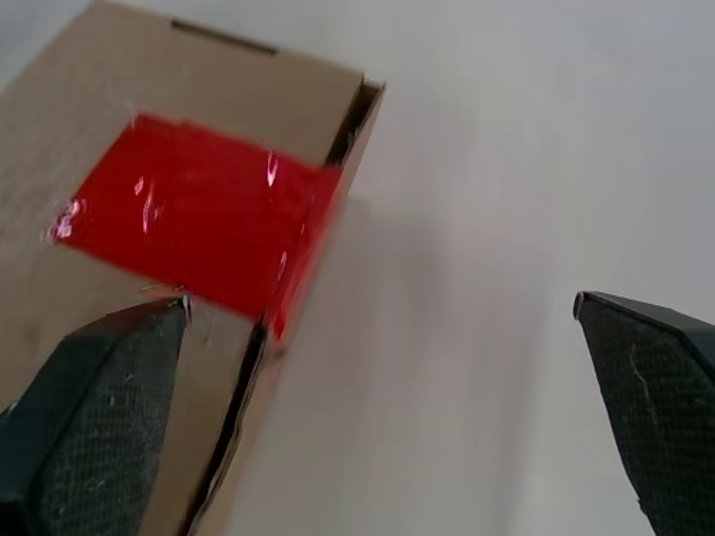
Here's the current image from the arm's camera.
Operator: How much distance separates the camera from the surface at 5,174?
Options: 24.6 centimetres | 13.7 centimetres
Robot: 13.7 centimetres
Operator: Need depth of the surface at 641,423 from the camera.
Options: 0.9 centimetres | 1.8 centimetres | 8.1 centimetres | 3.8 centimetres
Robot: 8.1 centimetres
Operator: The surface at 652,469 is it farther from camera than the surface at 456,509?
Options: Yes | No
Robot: No
